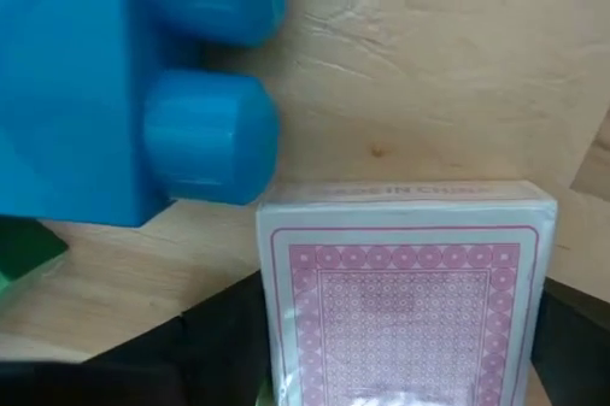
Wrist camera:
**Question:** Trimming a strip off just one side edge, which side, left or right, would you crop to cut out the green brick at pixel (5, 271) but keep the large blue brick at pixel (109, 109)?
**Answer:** left

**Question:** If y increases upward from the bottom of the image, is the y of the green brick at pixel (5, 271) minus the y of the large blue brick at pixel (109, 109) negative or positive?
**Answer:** negative

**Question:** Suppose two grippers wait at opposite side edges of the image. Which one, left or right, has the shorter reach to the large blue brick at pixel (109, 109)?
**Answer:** left

